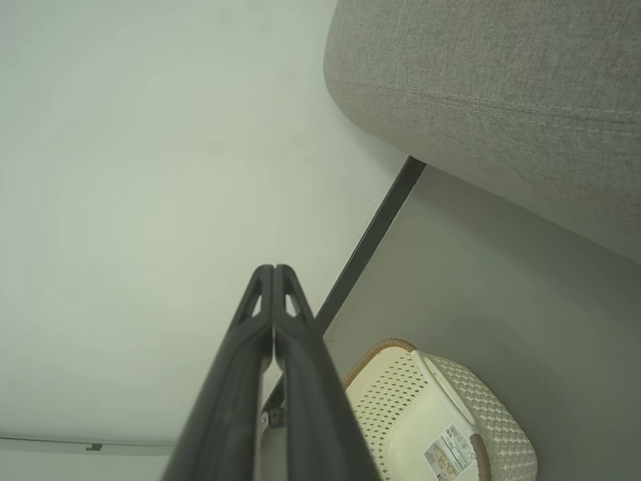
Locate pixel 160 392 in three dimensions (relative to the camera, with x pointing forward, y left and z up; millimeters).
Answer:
(799, 419, -399)

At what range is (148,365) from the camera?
2.445 ft

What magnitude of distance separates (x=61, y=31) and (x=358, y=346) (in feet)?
2.474

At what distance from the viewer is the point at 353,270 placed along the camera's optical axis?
788mm

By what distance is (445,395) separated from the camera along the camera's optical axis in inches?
14.74

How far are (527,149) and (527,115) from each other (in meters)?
0.021

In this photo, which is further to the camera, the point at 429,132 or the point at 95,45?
the point at 95,45

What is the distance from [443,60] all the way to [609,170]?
0.432 ft

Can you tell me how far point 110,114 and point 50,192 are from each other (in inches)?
6.70

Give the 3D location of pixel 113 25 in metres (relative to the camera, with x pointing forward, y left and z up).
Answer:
(0.440, 0.284, 0.298)

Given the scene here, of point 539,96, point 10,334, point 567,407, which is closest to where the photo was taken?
point 539,96

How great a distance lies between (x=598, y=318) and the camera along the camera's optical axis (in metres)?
0.407

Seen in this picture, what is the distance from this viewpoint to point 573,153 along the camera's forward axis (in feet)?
0.598

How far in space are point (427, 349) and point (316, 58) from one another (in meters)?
0.525

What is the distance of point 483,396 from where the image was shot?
430 millimetres

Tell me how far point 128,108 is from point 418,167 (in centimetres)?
54.1

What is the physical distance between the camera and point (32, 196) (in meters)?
0.501

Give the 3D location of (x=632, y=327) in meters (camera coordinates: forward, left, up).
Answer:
(0.378, -0.348, -0.096)

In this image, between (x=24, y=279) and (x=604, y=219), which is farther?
(x=24, y=279)

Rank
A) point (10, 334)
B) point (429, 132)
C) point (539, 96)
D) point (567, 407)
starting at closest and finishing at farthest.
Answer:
point (539, 96)
point (429, 132)
point (567, 407)
point (10, 334)

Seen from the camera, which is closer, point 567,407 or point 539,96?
point 539,96

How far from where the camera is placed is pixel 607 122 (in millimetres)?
160

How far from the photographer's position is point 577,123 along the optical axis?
17.2 cm
